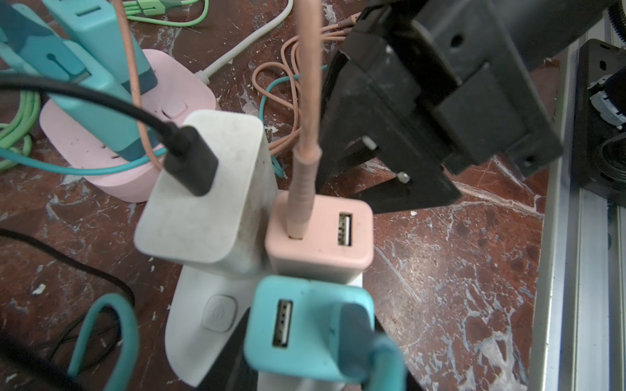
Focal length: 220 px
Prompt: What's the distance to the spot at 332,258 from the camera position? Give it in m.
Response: 0.075

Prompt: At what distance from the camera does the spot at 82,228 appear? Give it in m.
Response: 0.152

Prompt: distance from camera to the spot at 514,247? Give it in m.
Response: 0.165

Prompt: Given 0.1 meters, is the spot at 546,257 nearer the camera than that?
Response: No.

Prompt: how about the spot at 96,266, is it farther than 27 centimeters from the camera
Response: No.

